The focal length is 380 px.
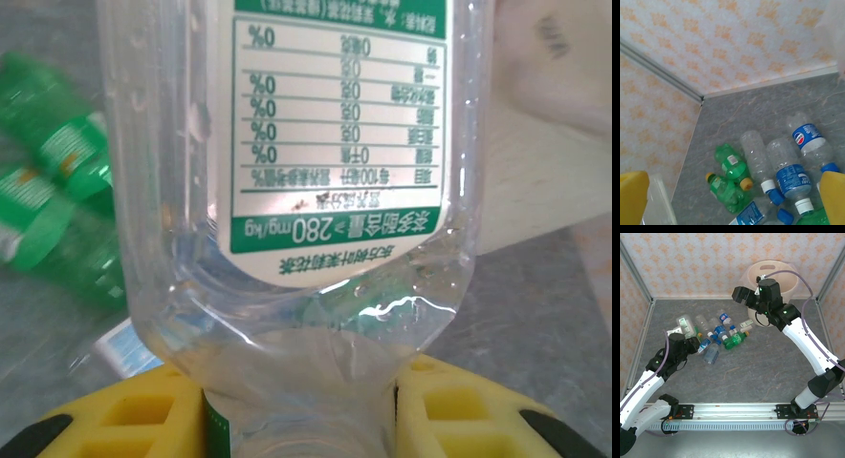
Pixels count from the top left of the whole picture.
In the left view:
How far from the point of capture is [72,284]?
23.4 centimetres

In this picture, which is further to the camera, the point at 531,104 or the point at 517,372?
the point at 517,372

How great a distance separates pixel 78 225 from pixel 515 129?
1.286 feet

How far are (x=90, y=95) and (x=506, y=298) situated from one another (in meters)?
0.569

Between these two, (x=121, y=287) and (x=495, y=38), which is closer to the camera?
(x=121, y=287)

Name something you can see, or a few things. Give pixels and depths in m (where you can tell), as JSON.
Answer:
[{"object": "clear bottle", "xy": [316, 143]}, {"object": "table", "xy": [535, 305], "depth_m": 0.566}]

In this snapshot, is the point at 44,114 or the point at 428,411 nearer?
the point at 428,411

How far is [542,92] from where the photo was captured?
33.5cm

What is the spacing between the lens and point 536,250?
0.639 meters

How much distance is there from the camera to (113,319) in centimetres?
27.6

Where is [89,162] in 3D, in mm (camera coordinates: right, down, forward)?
(-147, -47, 259)

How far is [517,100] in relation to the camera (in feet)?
1.168

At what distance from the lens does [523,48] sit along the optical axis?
0.355 meters

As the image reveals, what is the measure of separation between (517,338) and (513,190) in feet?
0.754

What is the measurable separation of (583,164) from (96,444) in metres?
0.427

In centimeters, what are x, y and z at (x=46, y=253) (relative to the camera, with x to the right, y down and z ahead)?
(-15.3, 1.4, 22.4)

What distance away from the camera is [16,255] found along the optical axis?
0.223 meters

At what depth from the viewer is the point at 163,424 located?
0.198 ft
